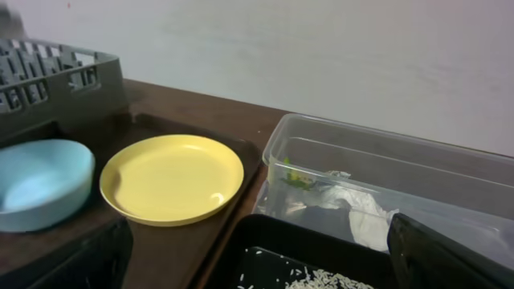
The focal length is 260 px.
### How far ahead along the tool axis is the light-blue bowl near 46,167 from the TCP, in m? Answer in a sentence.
For the fingertips to be even with the light-blue bowl near 46,167, the arm must advance 0.245 m.

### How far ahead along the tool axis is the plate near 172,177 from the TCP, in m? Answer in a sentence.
For the fingertips to be even with the plate near 172,177, the arm must advance 0.241 m.

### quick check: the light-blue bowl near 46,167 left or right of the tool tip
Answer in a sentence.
To grasp the light-blue bowl near 46,167, the jaws have to slide left.

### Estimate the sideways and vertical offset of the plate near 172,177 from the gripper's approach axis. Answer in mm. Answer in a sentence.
The in-plane displacement from the gripper axis to the plate near 172,177 amounts to 118 mm left and 125 mm down.

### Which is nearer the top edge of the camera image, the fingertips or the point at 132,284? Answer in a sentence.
The fingertips are closer to the top edge than the point at 132,284.

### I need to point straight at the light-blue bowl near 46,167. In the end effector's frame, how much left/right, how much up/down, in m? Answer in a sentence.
To center the light-blue bowl near 46,167 on the tool axis, the gripper moves 0.297 m left and 0.112 m down.

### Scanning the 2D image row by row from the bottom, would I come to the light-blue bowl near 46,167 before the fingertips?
No.

